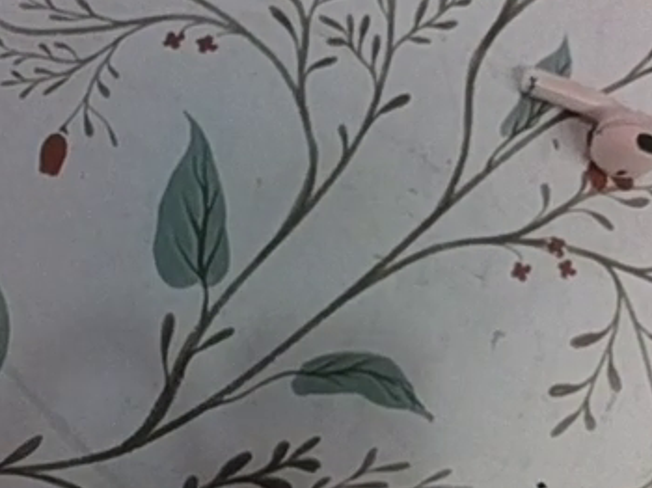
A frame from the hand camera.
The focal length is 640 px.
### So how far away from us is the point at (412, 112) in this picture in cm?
12.3

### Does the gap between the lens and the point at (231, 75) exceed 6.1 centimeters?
Yes

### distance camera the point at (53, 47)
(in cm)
11.5

